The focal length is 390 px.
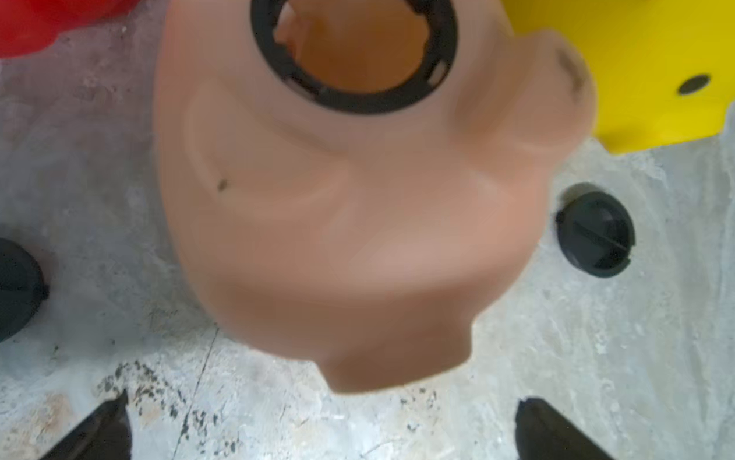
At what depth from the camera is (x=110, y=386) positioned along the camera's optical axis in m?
0.145

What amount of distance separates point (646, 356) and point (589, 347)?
31 mm

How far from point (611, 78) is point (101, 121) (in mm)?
188

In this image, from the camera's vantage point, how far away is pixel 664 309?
21.8cm

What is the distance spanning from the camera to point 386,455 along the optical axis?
17.5cm

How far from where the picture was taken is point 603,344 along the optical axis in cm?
20.7

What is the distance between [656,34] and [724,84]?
0.025 metres

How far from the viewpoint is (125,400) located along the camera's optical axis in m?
0.146

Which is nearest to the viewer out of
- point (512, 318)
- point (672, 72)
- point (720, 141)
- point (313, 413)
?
point (672, 72)

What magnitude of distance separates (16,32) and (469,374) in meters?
0.202

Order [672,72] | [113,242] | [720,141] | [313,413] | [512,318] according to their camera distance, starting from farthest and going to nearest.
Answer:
[720,141] > [512,318] > [313,413] > [113,242] > [672,72]

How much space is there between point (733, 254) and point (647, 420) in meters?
0.095

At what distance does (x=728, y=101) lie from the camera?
0.437ft

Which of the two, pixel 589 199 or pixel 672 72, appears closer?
pixel 672 72

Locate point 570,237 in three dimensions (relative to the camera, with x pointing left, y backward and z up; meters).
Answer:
(-0.095, -0.202, -0.002)

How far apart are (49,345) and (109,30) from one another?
121mm

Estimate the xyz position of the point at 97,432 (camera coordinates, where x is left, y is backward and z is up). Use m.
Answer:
(0.055, -0.077, -0.039)

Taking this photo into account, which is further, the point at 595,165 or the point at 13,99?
the point at 595,165

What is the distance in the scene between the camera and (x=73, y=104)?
0.142 meters

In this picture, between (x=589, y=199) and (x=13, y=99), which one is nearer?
(x=13, y=99)

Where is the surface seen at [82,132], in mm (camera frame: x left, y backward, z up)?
(116, -143, 37)

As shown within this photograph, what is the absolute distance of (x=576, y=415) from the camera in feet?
0.660

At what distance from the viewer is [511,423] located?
0.192m
